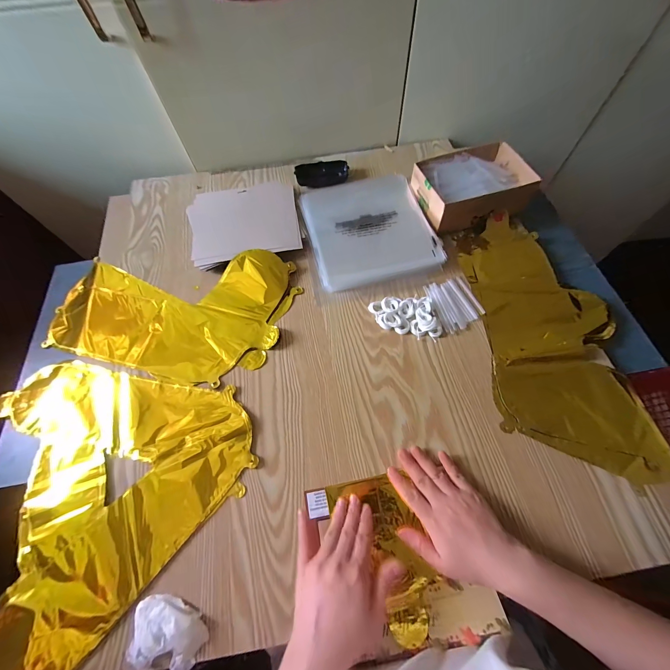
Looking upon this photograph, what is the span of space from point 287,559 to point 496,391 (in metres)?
0.349

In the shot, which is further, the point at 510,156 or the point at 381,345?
the point at 510,156

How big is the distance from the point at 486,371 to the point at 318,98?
2.105 ft

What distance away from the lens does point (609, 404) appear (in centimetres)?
41.0

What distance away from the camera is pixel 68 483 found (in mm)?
400

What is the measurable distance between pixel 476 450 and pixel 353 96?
70.9 centimetres

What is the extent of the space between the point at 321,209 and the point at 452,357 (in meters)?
0.368

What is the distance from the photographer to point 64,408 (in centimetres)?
44.2

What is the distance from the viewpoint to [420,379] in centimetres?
43.9

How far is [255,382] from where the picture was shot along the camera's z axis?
0.450 metres

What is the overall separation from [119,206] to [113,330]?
30.9 cm

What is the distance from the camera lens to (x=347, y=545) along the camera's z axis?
0.320 metres

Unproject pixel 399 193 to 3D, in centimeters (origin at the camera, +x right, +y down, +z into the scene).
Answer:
(12.5, -27.5, 57.6)

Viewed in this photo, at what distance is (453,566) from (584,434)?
253 millimetres

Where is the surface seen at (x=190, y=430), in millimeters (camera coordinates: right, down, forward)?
(-204, 135, 417)

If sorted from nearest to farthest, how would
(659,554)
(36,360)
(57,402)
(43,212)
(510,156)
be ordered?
(659,554)
(57,402)
(36,360)
(510,156)
(43,212)

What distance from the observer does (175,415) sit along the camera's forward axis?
426 mm

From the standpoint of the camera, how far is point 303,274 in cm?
53.2

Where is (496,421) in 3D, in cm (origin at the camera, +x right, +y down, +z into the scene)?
(22.3, 12.0, 40.7)

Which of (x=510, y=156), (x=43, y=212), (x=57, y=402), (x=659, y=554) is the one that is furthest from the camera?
(x=43, y=212)

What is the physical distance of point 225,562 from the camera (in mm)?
352

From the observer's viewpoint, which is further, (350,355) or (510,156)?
(510,156)

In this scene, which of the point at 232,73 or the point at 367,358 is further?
the point at 232,73
